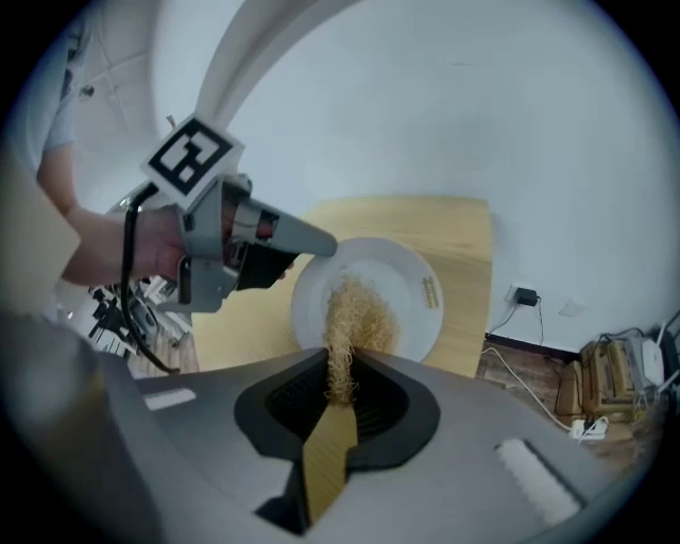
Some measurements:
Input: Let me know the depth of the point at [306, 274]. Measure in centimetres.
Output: about 17.9cm
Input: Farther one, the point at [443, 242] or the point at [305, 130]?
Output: the point at [305, 130]
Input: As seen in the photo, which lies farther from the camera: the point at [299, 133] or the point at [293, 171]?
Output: the point at [293, 171]
